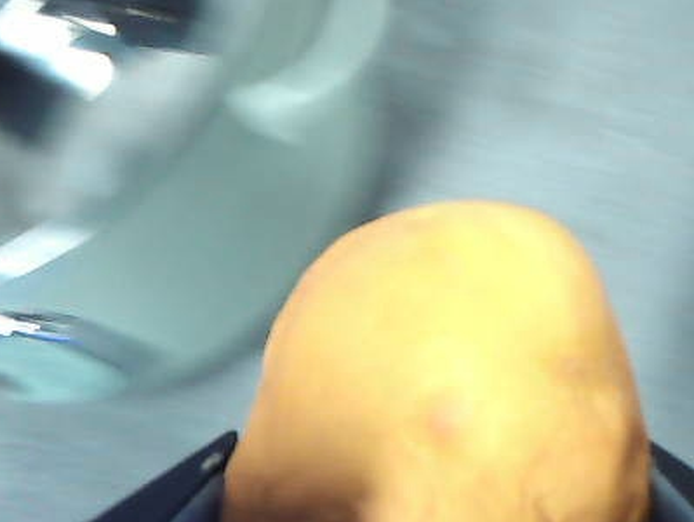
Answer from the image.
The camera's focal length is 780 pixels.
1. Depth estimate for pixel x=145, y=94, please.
~0.420 metres
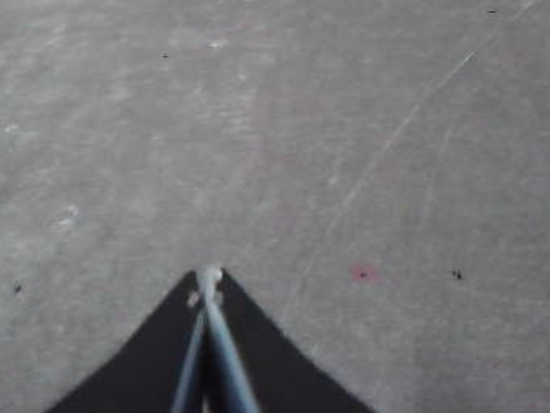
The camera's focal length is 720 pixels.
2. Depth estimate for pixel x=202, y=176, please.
~0.384 metres
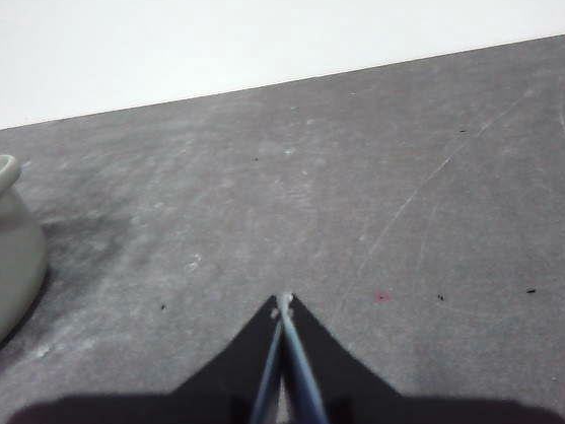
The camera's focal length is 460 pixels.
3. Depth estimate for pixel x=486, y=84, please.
~0.571 metres
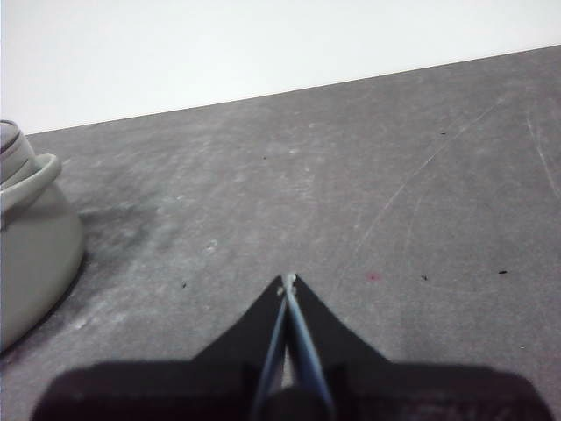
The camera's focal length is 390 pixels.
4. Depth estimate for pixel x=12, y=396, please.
~0.275 metres
